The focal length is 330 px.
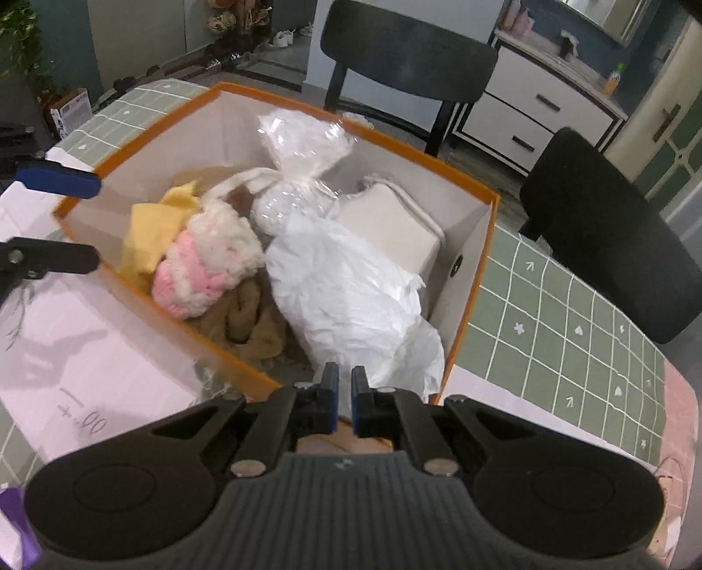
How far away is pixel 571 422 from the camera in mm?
281

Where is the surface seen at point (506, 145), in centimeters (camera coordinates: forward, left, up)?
(153.4, -88.3, 84.0)

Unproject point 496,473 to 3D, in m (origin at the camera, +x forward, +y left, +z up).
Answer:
(0.050, -0.028, -0.033)

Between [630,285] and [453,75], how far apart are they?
22.92 inches

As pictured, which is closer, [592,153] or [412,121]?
[592,153]

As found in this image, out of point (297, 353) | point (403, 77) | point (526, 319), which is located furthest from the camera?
point (403, 77)

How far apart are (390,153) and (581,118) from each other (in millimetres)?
1640

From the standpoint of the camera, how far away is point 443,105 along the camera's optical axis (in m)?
0.69

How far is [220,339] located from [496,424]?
20.4cm

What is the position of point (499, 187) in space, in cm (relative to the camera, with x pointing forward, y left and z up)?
(166.9, -86.6, 62.9)

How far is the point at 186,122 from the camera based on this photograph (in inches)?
10.19

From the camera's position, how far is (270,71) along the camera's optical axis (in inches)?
75.37

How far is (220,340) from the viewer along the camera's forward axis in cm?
22.8

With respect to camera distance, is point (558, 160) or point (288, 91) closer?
point (558, 160)

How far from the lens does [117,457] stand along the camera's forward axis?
0.05 meters

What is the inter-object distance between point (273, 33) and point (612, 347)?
3.13 meters

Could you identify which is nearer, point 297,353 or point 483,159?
point 297,353

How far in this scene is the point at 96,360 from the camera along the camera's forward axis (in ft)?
0.76

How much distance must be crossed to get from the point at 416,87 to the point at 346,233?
649 millimetres

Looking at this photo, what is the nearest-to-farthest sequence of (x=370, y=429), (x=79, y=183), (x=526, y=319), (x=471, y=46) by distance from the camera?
(x=370, y=429), (x=79, y=183), (x=526, y=319), (x=471, y=46)

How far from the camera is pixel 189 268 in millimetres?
215

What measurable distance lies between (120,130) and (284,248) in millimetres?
426

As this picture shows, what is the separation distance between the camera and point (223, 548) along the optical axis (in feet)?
0.11
